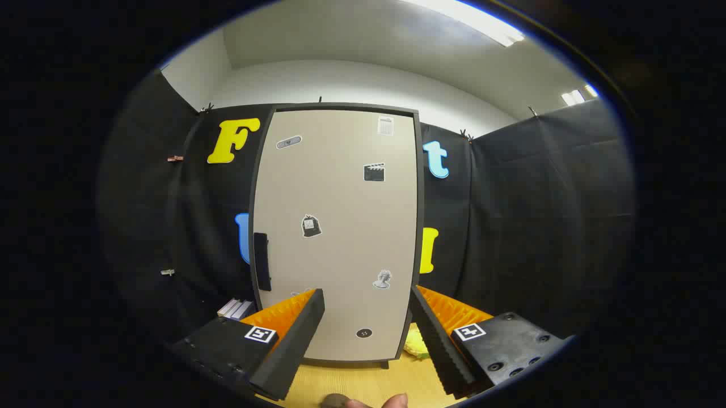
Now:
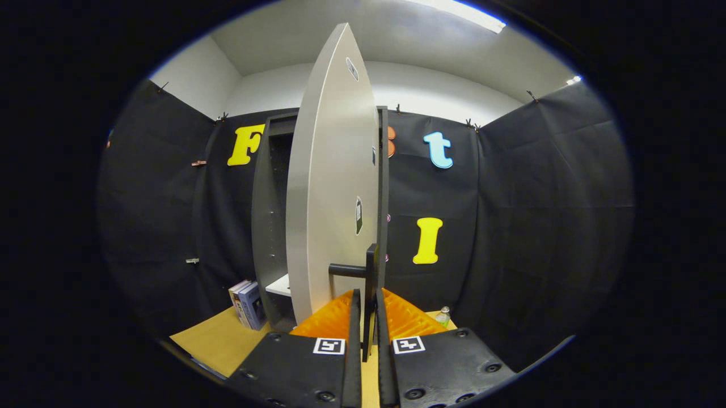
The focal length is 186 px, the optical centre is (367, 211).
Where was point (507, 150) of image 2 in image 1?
[500, 162]
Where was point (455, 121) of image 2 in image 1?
[451, 131]
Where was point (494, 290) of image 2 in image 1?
[487, 296]
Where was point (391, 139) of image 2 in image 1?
hidden
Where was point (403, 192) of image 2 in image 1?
hidden
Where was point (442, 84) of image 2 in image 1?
[439, 94]
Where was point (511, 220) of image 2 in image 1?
[503, 229]
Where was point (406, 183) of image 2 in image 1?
hidden
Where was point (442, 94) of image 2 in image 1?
[438, 104]
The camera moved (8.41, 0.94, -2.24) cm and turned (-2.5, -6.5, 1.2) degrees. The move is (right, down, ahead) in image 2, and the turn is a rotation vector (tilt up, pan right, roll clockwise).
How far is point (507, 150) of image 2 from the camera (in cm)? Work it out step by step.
In image 1: (500, 162)
Lens distortion: too large to triangulate
Estimated depth ≈ 77.9 cm
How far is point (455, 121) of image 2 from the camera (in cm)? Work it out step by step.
In image 1: (451, 131)
Lens distortion: too large to triangulate
Estimated depth ≈ 101.7 cm
